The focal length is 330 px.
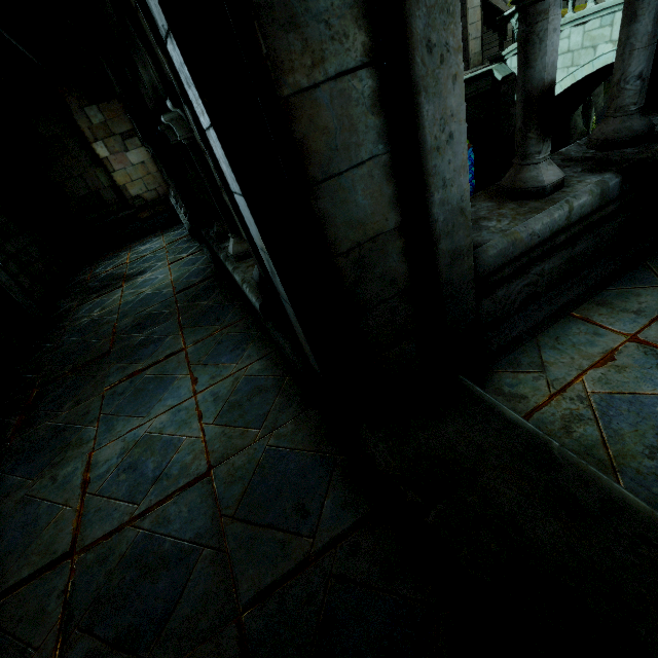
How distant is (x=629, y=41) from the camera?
87.5 inches

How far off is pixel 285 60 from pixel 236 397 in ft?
8.15

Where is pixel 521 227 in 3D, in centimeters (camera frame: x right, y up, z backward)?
(119, 63, -204)

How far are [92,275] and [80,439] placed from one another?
263 inches

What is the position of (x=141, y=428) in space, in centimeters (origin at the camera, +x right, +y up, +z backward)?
(-172, -91, -302)

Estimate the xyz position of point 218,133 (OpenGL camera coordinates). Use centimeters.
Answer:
(-44, 78, -132)

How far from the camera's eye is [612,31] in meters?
10.3

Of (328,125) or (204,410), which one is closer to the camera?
(328,125)

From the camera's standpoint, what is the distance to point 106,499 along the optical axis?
249 cm

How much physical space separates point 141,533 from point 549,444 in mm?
2577

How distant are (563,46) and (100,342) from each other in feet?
55.0

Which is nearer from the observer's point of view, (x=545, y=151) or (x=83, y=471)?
(x=545, y=151)

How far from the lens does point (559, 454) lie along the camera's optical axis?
1682 millimetres

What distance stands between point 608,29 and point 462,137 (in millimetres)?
14789

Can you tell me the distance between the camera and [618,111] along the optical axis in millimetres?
2451

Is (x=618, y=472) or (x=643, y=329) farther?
(x=643, y=329)

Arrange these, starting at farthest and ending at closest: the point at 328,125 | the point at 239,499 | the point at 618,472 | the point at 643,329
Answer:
the point at 643,329
the point at 239,499
the point at 618,472
the point at 328,125

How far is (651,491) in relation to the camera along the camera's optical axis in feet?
5.25

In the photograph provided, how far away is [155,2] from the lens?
1.28m

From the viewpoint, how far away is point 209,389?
10.4 feet

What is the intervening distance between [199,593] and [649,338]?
128 inches

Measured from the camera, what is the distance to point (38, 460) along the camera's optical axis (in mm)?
3104

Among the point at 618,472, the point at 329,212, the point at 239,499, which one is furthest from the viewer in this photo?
the point at 239,499
